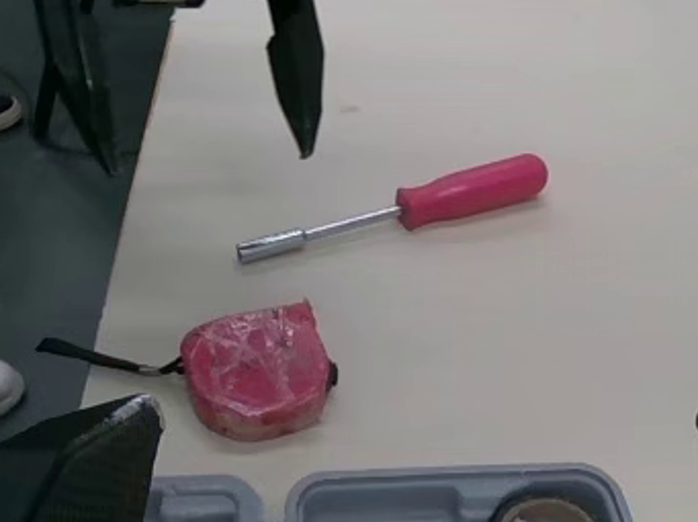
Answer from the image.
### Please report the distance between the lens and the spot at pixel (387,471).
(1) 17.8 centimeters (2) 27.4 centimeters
2

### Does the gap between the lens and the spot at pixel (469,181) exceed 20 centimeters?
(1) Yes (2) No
1

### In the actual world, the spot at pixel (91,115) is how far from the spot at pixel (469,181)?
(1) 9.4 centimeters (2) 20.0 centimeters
2

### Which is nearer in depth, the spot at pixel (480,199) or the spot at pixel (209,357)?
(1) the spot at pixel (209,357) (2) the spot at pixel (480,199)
1

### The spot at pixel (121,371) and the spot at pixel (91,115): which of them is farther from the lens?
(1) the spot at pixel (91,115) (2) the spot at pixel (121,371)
2

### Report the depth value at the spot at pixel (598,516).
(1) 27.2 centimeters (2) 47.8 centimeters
1

